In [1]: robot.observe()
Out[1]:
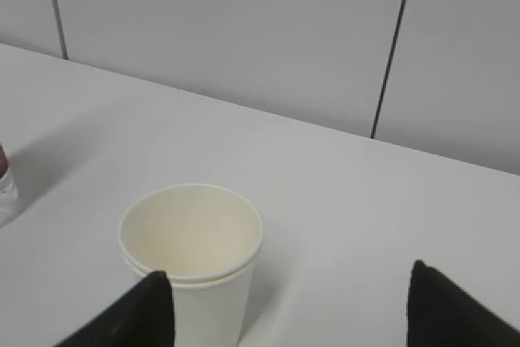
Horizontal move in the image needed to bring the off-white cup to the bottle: left.
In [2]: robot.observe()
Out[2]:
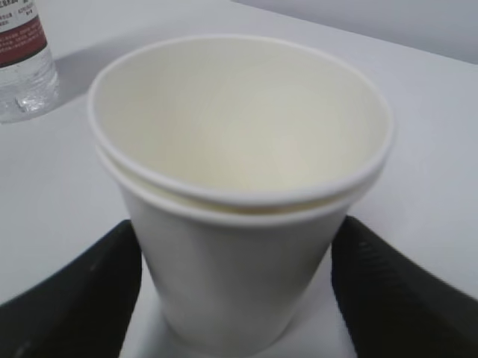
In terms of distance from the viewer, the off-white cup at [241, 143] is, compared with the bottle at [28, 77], closer.
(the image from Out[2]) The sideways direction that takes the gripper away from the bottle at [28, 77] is right.
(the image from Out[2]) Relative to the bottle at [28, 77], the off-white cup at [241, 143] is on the right in the image.
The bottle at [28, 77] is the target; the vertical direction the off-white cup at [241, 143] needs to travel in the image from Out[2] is up.
